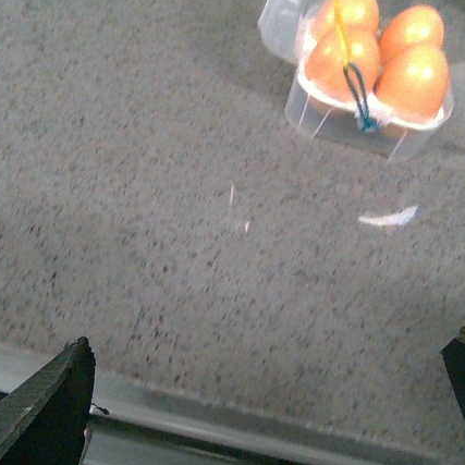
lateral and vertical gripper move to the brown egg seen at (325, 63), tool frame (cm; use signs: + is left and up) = -5, 4
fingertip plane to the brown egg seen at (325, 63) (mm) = 203
